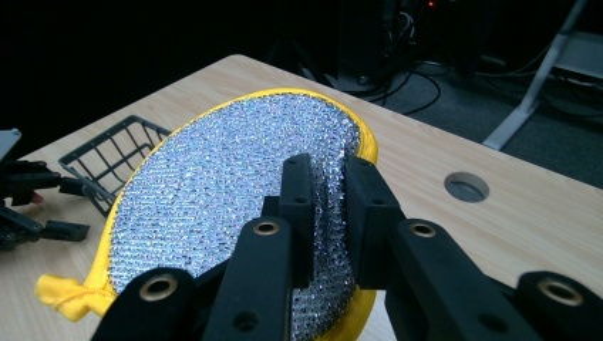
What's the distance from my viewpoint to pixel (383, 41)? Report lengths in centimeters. It's 156.2 centimeters away.
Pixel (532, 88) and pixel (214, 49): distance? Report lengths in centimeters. 135.0 centimeters or so.
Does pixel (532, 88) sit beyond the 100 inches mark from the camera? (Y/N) N
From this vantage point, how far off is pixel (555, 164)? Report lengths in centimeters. Looks like 122.1 centimeters.
